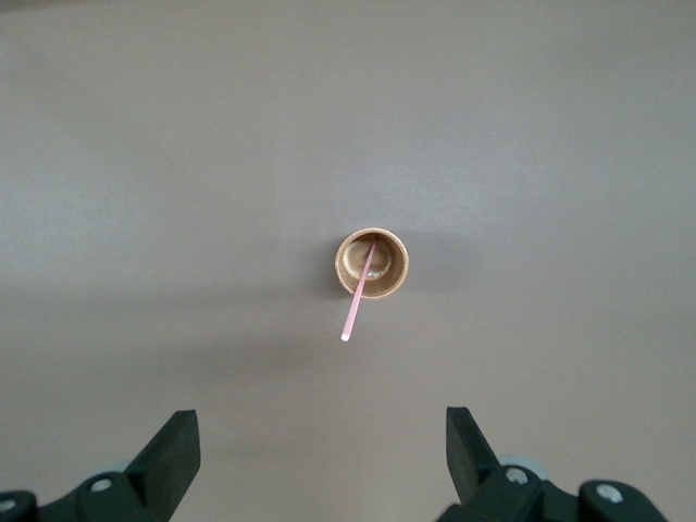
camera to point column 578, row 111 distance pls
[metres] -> 0.579 m
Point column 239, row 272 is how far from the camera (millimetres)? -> 597 mm
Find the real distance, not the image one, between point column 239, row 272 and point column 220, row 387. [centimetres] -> 17.1 cm
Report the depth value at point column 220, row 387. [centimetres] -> 60.9 cm
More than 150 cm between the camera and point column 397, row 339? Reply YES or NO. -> NO
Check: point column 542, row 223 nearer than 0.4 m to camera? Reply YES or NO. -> NO
